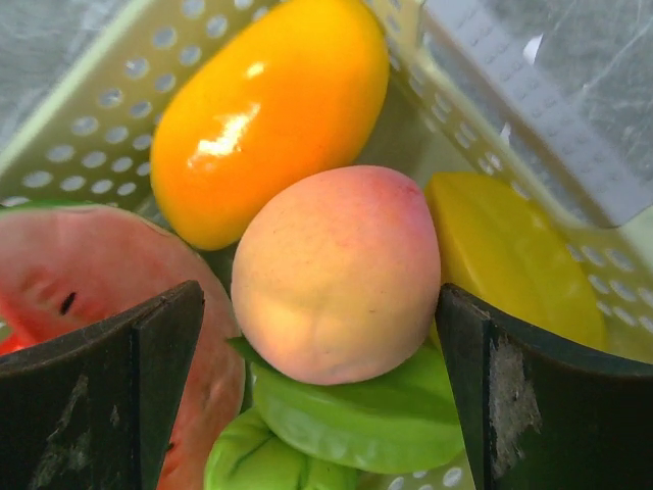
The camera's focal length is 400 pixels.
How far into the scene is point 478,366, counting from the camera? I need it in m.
Around 0.104 m.

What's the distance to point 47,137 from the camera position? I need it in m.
Estimated at 0.145 m.

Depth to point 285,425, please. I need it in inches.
I'd estimate 6.2 in.

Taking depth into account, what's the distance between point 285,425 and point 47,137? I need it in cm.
Straight line: 14.0 cm.

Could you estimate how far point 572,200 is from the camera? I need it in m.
That's 0.113 m.

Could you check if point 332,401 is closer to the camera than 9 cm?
nope

